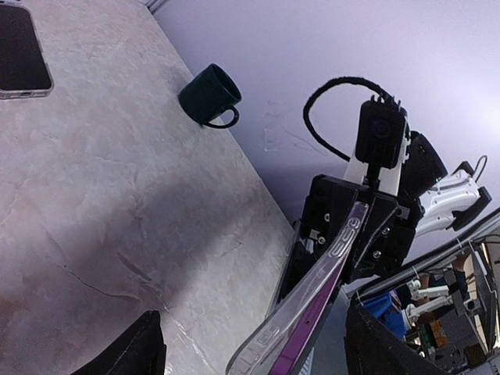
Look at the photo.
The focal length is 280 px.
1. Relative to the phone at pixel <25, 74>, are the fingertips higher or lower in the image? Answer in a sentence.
In the image, the fingertips appear lower than the phone at pixel <25, 74>.
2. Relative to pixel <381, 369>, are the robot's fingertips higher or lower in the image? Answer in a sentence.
In the image, the robot's fingertips appear higher than pixel <381, 369>.
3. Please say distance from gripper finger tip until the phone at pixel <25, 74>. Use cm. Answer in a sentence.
The straight-line distance between the gripper tips and the phone at pixel <25, 74> is 29.3 cm.
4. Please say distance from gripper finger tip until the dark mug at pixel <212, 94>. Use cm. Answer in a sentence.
The straight-line distance between the gripper tips and the dark mug at pixel <212, 94> is 42.1 cm.
